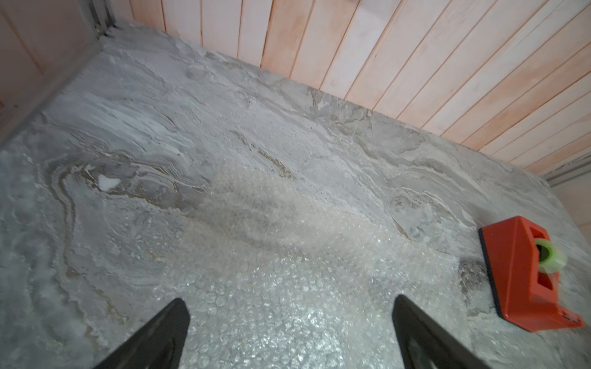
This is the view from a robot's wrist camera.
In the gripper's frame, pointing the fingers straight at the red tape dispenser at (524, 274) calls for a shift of 34.7 centimeters to the right and 15.5 centimeters down.
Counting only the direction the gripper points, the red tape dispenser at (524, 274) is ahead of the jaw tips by 15.6 centimeters.
